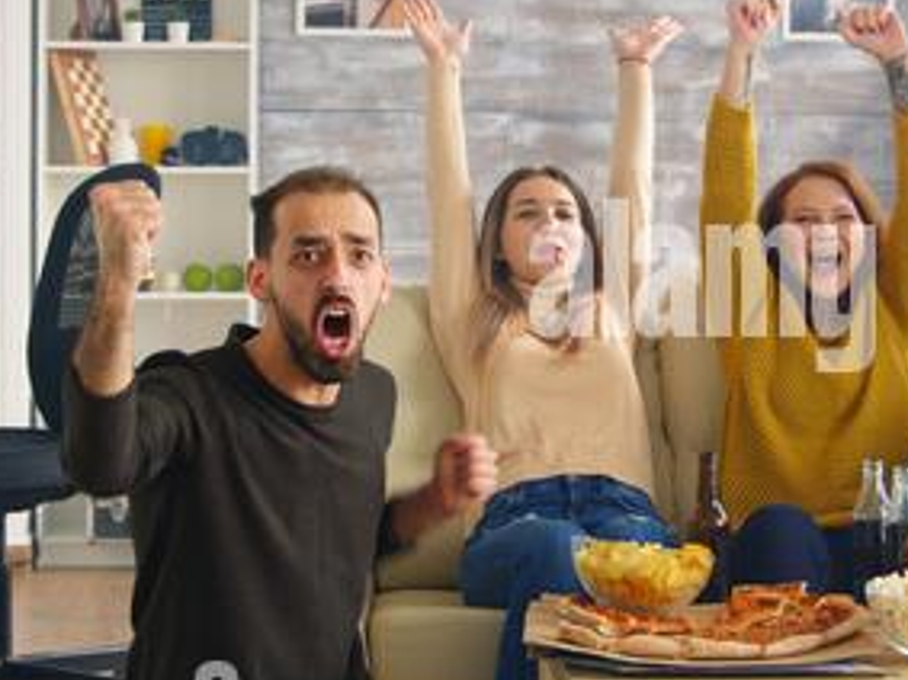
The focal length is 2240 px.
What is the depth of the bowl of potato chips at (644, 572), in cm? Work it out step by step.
Edges: (574, 568), (712, 574)
Actual size ≈ 18.3 cm
Size in the image = √((712 - 574)² + (574 - 568)²) = 138 px
Depth = focal length × actual size / size in the image = 2240 × 18.3 / 138 = 297.0 cm
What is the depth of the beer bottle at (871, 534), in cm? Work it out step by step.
Edges: (862, 462), (864, 590)
Actual size ≈ 18.3 cm
Size in the image = √((864 - 862)² + (590 - 462)²) = 128 px
Depth = focal length × actual size / size in the image = 2240 × 18.3 / 128 = 320.2 cm
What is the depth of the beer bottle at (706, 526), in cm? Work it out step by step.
Edges: (709, 450), (709, 601)
Actual size ≈ 22.2 cm
Size in the image = 601 - 450 = 151 px
Depth = focal length × actual size / size in the image = 2240 × 22.2 / 151 = 329.3 cm
